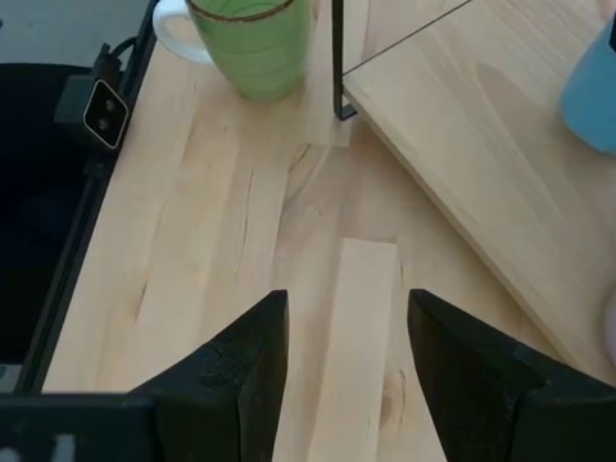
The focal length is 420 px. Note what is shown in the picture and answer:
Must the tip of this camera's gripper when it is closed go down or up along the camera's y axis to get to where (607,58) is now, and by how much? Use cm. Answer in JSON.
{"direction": "up", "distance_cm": 11.7}

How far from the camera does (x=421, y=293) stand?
105mm

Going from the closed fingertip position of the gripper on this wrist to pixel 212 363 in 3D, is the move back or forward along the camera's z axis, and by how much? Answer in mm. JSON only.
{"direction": "back", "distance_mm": 43}

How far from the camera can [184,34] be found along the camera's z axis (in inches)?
13.15

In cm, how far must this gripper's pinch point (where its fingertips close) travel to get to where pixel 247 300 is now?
21.1

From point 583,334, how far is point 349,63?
28.0 cm

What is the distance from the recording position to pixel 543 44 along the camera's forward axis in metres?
0.315

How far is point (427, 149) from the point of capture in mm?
293

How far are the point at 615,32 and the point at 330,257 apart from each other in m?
0.217

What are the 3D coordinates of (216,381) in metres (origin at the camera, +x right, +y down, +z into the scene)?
(-0.013, 0.022, 0.060)

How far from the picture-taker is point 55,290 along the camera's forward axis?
12.53 inches

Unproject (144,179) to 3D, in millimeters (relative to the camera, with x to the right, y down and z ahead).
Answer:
(-136, -43, 348)

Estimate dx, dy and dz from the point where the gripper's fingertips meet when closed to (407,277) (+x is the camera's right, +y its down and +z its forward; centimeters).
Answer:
(6.2, 1.6, 19.8)

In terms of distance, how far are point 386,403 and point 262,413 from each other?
0.756 feet

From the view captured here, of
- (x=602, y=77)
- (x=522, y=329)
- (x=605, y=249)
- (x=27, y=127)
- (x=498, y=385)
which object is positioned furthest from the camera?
(x=27, y=127)

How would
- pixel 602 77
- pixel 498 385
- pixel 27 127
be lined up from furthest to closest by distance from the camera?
pixel 27 127 > pixel 602 77 > pixel 498 385

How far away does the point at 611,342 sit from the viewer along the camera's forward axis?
0.751 feet

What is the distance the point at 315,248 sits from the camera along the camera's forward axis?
1.047 ft

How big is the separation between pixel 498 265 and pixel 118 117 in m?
0.316

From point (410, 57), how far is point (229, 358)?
308 millimetres

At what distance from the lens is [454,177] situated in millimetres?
285

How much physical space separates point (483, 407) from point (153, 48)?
0.422 m

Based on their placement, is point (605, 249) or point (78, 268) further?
point (78, 268)

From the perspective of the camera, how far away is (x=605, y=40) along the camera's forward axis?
233 mm

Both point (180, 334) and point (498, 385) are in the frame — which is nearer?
point (498, 385)

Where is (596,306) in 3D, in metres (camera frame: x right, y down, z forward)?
(0.178, 0.046, 0.251)

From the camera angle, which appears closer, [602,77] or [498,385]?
[498,385]
